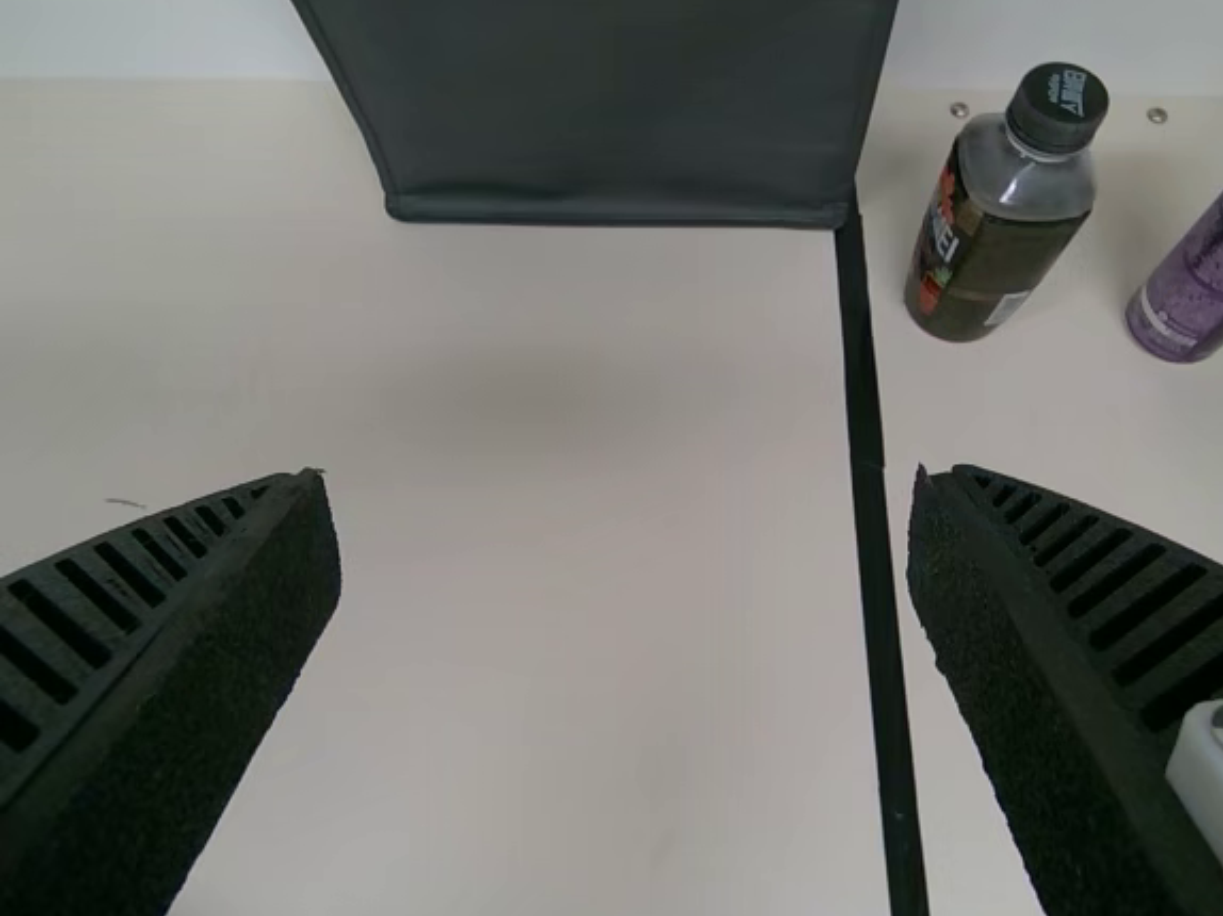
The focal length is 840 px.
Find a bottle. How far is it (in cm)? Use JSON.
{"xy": [1015, 184], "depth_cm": 39.6}
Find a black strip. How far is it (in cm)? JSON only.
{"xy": [859, 354], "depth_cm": 50.7}
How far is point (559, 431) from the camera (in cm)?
48.1
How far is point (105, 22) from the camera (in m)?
0.55
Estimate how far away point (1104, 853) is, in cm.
6.5
